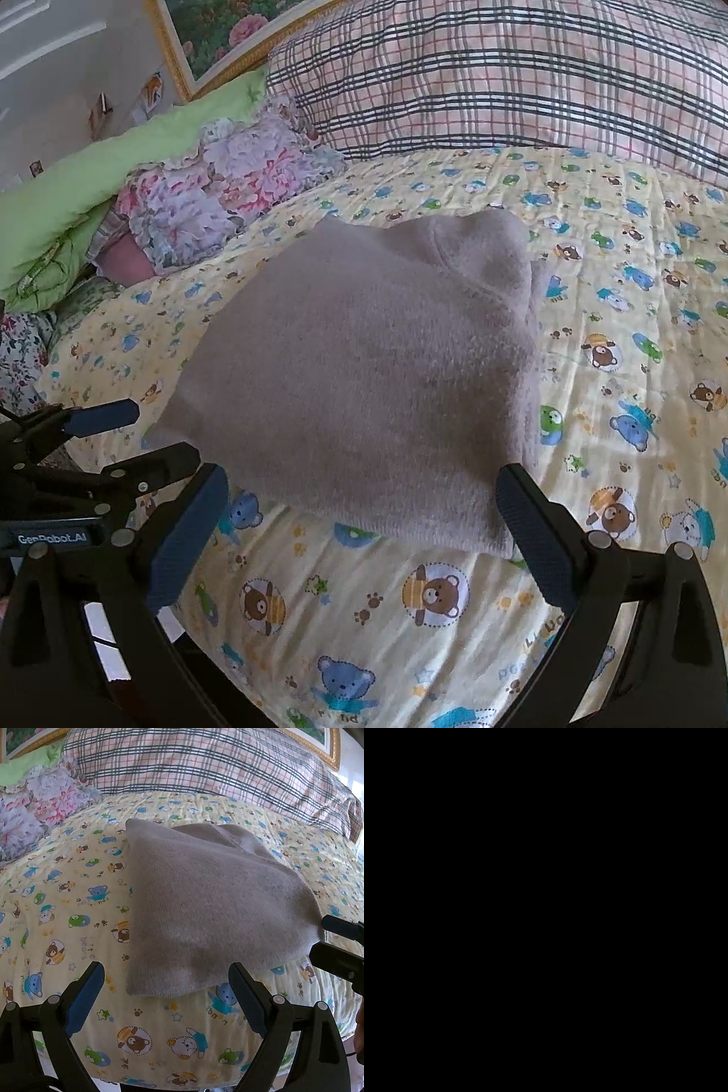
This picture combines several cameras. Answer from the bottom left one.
I want to know how far the grey knit garment at (206, 907) is from the camera. Report lengths in mm.
Answer:
145
Which is at a greater distance from the camera, the spot at (84, 967) or the bear-print quilt at (38, 901)?
Answer:
bear-print quilt at (38, 901)
What's the depth of the spot at (197, 802) in this frame in mm?
Answer:
450
